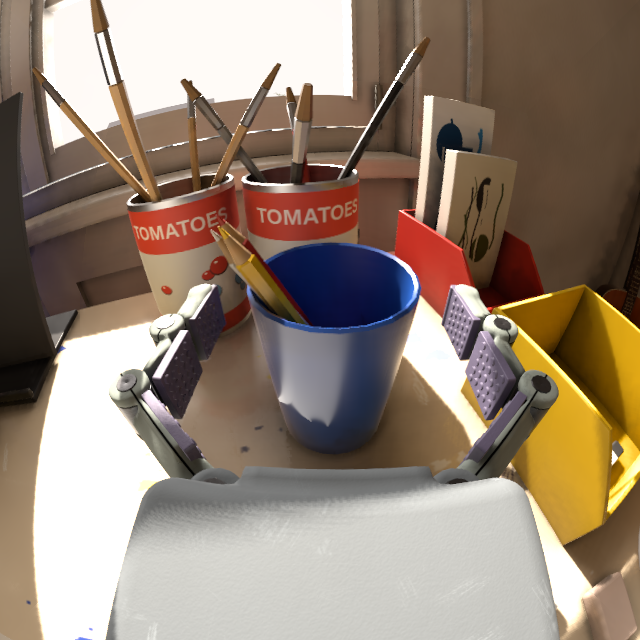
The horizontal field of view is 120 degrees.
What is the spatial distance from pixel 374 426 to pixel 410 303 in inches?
3.49

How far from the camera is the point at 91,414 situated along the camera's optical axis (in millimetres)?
192

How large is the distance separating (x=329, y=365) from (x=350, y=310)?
7.6cm

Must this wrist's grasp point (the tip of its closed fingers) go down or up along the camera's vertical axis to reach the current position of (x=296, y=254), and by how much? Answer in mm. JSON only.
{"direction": "up", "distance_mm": 28}

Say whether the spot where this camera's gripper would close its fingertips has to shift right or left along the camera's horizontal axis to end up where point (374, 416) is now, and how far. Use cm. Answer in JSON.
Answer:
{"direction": "right", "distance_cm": 2.4}

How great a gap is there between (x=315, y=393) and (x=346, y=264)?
0.078m

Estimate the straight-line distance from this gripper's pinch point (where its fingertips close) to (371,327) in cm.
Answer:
3.4

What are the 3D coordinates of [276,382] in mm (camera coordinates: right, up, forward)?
(-22, -32, 151)

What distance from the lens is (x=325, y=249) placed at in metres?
0.169

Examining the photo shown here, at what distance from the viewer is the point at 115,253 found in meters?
0.440

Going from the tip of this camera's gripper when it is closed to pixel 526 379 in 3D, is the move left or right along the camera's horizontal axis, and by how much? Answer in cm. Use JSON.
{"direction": "right", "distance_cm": 5.9}

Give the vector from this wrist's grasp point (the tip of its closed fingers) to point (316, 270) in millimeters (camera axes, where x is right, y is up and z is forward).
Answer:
(-9, 21, 36)

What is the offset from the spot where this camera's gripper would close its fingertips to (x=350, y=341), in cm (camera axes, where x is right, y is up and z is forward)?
(0.5, -1.6, -2.9)

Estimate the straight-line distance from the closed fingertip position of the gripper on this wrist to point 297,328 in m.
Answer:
0.035

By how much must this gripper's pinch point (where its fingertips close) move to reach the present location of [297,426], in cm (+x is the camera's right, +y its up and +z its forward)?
(-1.9, -6.9, 2.7)

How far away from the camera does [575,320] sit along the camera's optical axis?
203 millimetres

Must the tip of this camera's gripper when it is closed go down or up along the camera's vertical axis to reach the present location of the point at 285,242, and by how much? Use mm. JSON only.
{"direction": "up", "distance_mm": 48}

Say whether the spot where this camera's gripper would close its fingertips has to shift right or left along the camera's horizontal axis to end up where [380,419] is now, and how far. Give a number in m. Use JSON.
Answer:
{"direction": "right", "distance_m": 0.031}

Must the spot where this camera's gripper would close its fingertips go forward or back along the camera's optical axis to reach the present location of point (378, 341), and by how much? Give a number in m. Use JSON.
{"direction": "back", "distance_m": 0.024}

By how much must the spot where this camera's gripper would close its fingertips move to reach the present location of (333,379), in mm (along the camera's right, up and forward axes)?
(-1, -33, -14)
